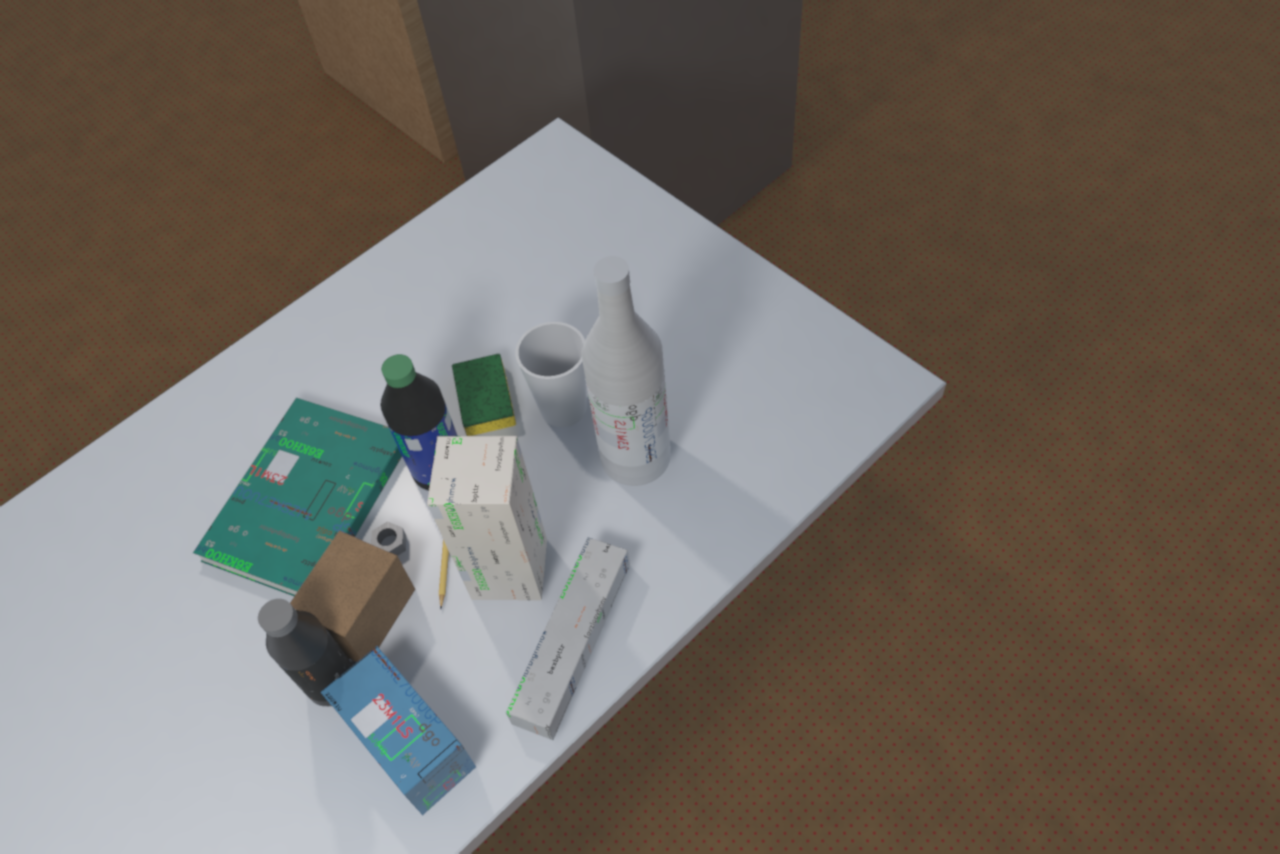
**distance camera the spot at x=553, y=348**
It's about 47 inches away.

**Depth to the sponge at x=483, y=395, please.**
Roughly 48 inches from the viewpoint.

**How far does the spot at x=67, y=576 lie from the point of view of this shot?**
46 inches, roughly.

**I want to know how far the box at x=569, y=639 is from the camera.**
Estimated at 41 inches.

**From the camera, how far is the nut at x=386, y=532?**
45 inches from the camera.

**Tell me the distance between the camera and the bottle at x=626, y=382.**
About 40 inches.

